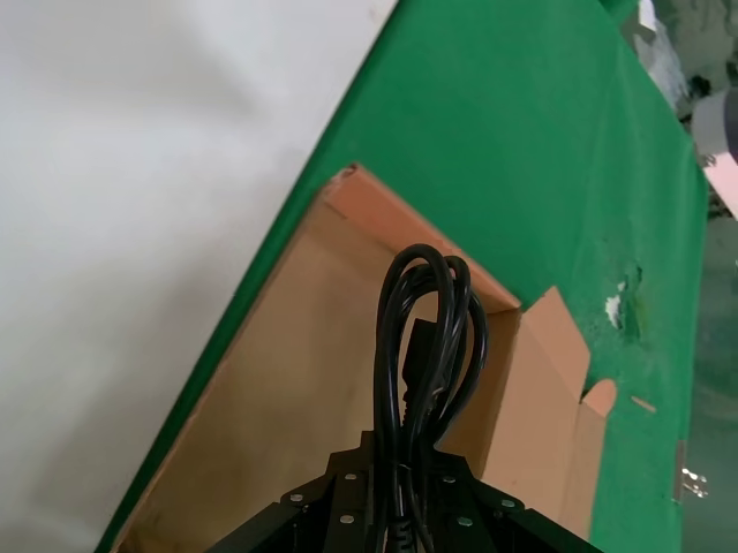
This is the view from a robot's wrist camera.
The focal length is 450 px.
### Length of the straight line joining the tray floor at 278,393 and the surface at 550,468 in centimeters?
26.5

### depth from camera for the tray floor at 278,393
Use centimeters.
28.7

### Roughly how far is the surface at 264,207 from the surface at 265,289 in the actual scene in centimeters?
7.3

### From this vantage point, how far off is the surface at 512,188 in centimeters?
46.6

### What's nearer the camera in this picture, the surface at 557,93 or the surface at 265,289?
surface at 265,289

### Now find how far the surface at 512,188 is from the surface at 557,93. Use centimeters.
17.5

